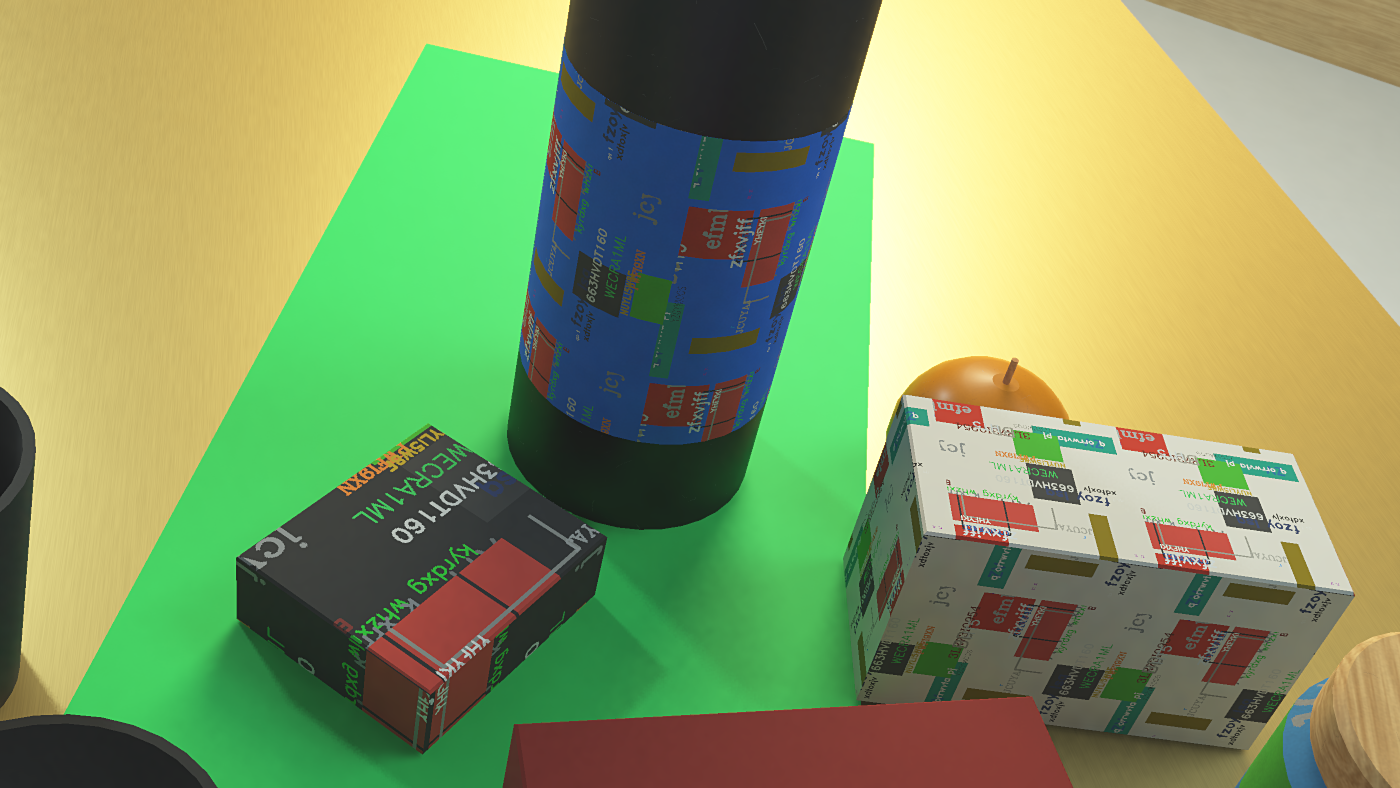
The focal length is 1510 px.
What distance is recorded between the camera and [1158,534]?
44.7 centimetres

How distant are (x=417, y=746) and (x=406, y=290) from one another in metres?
0.22

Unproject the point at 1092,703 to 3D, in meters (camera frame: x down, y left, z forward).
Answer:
(0.098, -0.124, 0.477)

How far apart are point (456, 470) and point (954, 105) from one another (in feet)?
1.38

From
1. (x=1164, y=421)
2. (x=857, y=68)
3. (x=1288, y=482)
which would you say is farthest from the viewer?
(x=1164, y=421)

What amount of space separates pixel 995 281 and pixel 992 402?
17.9 centimetres

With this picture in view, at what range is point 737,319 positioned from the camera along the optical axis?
1.523 ft

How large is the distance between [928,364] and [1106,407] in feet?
0.25

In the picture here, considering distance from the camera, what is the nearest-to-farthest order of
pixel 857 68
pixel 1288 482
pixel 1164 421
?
pixel 857 68 < pixel 1288 482 < pixel 1164 421

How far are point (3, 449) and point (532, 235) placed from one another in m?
0.28

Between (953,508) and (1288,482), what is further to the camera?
(1288,482)

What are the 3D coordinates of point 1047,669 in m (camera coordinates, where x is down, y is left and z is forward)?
(0.085, -0.107, 0.466)

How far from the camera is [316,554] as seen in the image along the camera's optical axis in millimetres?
443

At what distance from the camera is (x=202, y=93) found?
0.67 meters

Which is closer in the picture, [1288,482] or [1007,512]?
[1007,512]

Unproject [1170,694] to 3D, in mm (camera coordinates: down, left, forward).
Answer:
(94, -147, 474)

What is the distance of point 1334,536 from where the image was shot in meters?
0.59

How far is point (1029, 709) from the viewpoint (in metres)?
0.39

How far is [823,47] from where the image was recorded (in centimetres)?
40.8

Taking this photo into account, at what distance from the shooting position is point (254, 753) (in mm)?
421

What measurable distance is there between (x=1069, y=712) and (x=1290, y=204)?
413 mm

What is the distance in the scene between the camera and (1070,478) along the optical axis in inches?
18.07
